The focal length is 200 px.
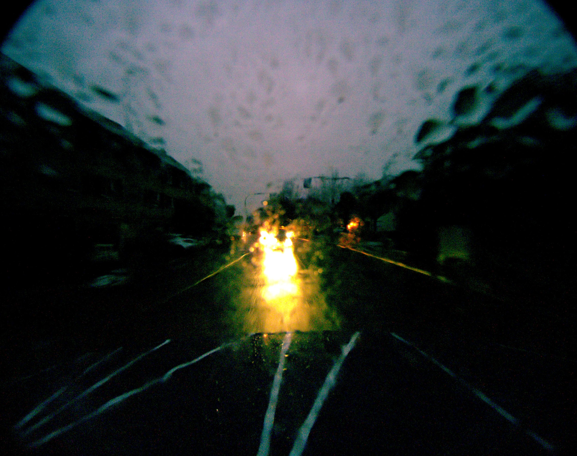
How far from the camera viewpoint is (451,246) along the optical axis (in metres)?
6.87

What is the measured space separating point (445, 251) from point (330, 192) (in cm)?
1945

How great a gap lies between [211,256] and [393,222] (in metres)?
34.9

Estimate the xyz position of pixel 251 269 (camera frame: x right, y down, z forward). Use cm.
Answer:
(-168, 173, 897)

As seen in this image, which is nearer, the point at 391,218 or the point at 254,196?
the point at 254,196

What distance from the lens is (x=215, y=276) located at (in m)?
7.86

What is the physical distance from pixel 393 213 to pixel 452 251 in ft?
112

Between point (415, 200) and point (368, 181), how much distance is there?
25.1 m

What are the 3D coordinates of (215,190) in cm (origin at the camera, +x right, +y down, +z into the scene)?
(-1110, -592, 3018)

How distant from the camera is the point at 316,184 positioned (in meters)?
24.5

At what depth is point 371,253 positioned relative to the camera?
12612mm

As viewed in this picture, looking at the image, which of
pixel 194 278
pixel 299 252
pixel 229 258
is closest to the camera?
pixel 194 278

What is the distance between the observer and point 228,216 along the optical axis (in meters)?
53.8

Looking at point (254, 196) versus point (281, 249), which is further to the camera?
point (254, 196)

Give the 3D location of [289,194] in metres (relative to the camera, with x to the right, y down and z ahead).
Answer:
(0.02, -7.02, 39.96)

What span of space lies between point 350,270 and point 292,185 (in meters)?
35.3

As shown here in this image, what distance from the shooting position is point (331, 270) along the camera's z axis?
26.9ft

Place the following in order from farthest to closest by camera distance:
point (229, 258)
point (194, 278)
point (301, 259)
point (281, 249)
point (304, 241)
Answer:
point (304, 241)
point (281, 249)
point (229, 258)
point (301, 259)
point (194, 278)

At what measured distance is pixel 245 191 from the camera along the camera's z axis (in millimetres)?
24725

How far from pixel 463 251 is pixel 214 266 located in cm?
967

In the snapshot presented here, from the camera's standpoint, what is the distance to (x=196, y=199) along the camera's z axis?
2524cm

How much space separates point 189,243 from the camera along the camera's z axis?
40.2 ft
